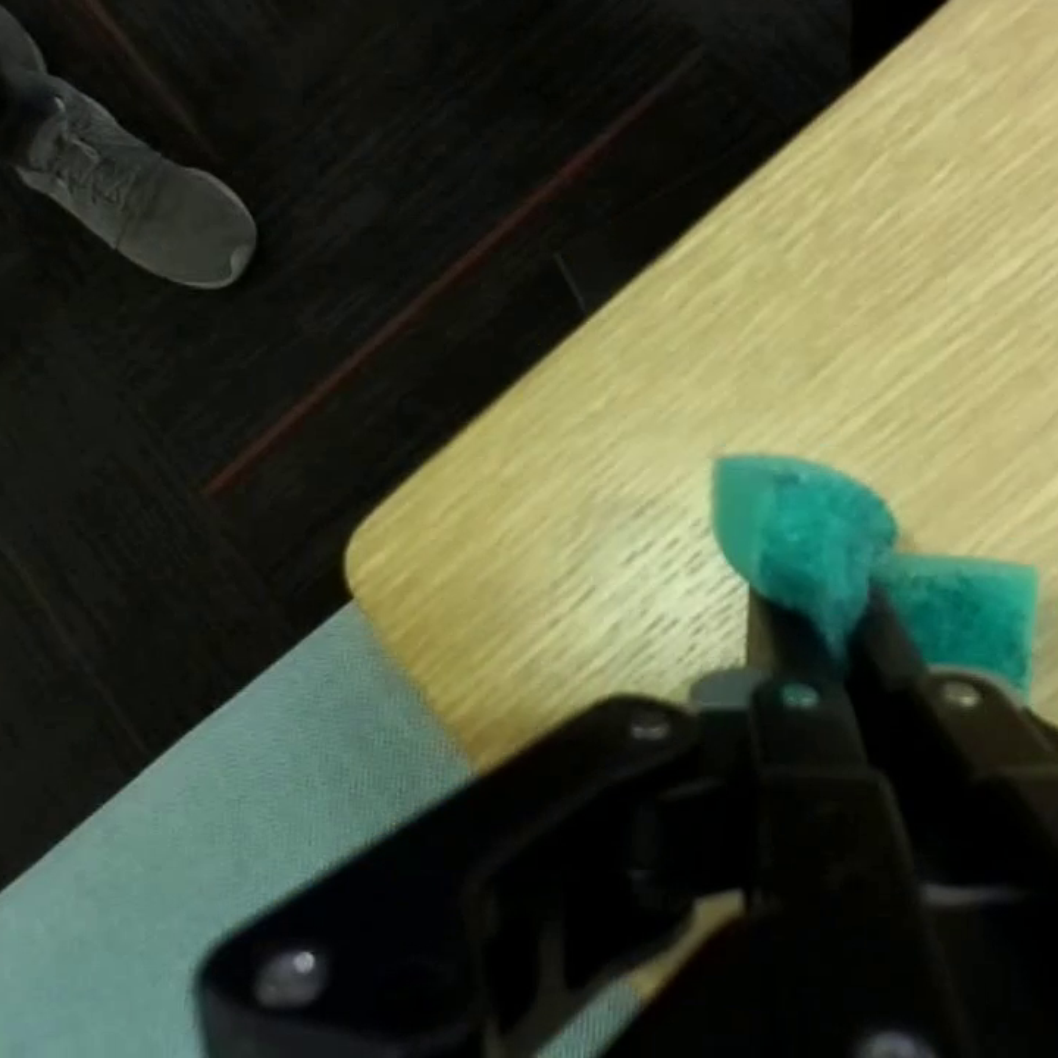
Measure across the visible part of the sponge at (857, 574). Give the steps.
Actual span ≈ 5.6 cm
Endpoints: (712, 502), (1030, 661)
Span in pixels = √((1030 - 712)² + (661 - 502)²) = 356 px
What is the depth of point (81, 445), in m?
1.031
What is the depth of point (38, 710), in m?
1.018
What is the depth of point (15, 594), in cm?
103.3
